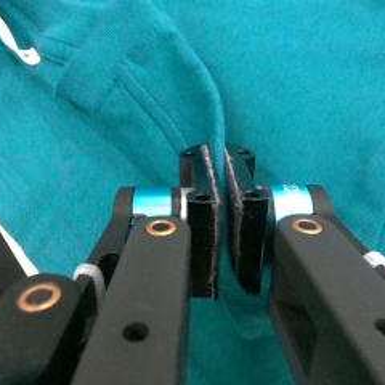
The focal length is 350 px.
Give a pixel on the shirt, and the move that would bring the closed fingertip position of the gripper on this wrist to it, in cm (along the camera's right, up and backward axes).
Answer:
[368, 96], offset (7.1, 4.8, -4.2)

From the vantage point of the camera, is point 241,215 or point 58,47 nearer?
point 241,215

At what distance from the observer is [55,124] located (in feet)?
0.65

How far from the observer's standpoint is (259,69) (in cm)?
16.5

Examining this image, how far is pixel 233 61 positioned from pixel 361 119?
0.211ft

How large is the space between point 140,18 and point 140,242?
0.15m

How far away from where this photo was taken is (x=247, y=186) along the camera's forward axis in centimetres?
9.0

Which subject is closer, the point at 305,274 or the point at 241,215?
the point at 305,274

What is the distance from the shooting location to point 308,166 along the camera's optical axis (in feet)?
0.51

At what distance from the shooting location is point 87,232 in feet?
0.59

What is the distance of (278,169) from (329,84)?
45 millimetres

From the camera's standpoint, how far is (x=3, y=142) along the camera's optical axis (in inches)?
7.86

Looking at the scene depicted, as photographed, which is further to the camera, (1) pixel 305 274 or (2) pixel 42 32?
(2) pixel 42 32

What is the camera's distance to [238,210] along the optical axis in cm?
8.8

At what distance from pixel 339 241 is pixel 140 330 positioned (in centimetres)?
4.3

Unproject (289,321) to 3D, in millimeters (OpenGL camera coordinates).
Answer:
(22, -29, -78)

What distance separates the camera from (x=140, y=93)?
0.592ft

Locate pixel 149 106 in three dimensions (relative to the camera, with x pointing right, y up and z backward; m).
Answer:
(-0.022, 0.044, -0.179)
